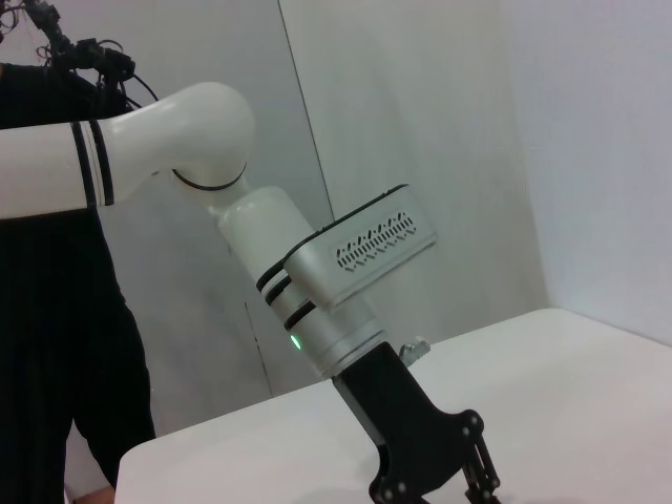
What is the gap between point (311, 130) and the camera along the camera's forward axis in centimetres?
208.5

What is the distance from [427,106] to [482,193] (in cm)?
23.2

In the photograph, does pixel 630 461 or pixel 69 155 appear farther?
pixel 630 461

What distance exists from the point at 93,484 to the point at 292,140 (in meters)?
1.319

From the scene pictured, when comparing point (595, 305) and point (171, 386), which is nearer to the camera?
point (595, 305)

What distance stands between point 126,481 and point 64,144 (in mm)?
393

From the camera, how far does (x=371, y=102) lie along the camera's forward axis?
1.564m

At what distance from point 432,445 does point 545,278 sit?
0.512 meters

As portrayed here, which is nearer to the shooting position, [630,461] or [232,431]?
[630,461]

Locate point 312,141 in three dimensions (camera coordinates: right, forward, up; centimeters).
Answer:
(-9.9, 208.0, 37.0)

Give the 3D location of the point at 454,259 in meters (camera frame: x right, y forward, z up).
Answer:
(0.239, 1.364, -0.012)

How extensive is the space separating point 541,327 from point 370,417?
463 millimetres

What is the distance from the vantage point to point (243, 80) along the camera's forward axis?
1.985 metres

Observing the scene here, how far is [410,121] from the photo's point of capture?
4.550ft

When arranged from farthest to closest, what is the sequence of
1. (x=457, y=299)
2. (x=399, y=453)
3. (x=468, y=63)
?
(x=457, y=299)
(x=468, y=63)
(x=399, y=453)

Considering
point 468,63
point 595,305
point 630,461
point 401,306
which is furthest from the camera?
point 401,306

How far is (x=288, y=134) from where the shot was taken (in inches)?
81.03

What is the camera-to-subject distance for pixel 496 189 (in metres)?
1.139

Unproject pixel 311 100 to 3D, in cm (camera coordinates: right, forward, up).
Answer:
(-10.0, 202.0, 48.9)

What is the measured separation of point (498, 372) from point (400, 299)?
1036 millimetres

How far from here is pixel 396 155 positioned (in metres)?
1.504

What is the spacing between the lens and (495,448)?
56.7cm

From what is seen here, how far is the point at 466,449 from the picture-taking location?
16.58 inches
